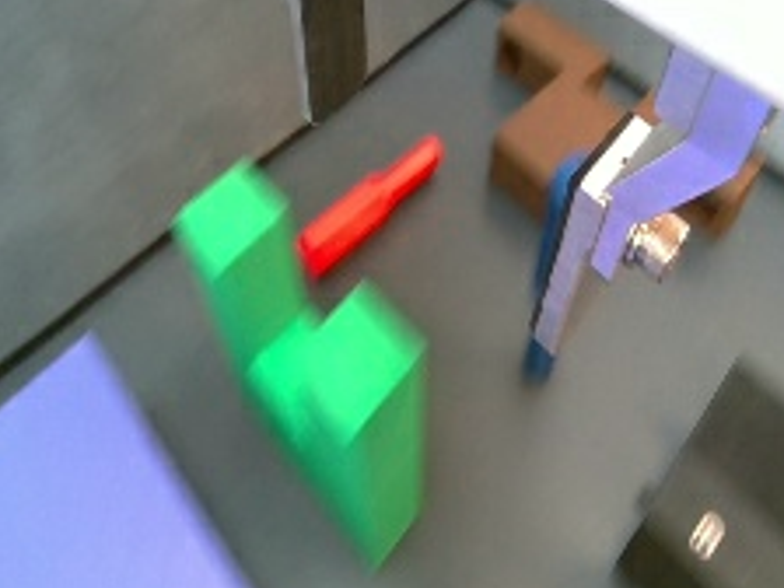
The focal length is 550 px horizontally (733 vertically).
Please work out how wide the green block at 236,236 is.
Options: 1.7 cm | 1.2 cm | 2.5 cm | 3.6 cm
=> 3.6 cm
